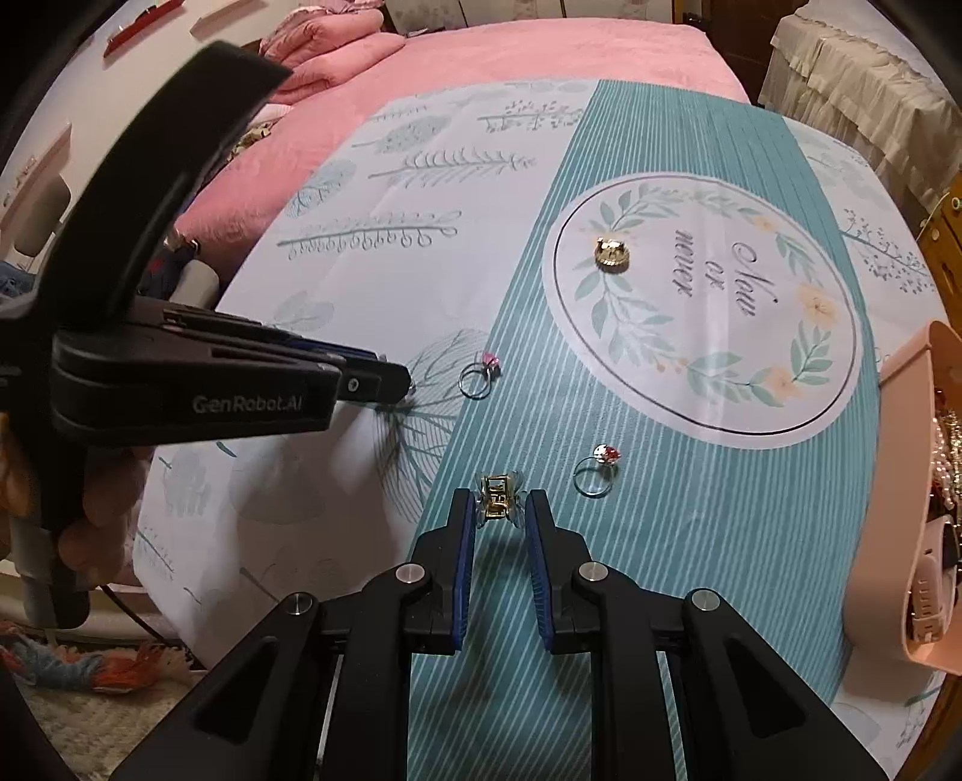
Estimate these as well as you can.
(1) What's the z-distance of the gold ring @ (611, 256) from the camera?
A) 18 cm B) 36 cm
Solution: A) 18 cm
